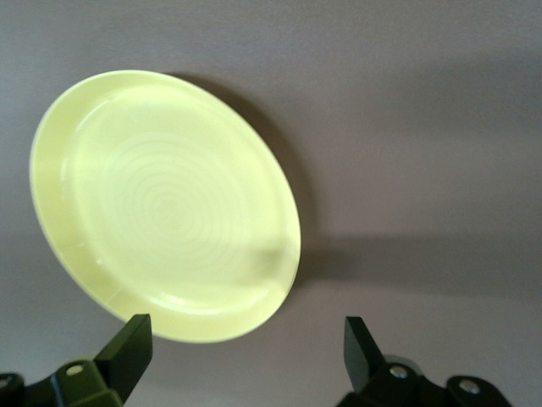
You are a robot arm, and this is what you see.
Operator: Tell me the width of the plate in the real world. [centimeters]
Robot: 18.2
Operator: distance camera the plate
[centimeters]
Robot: 21.4
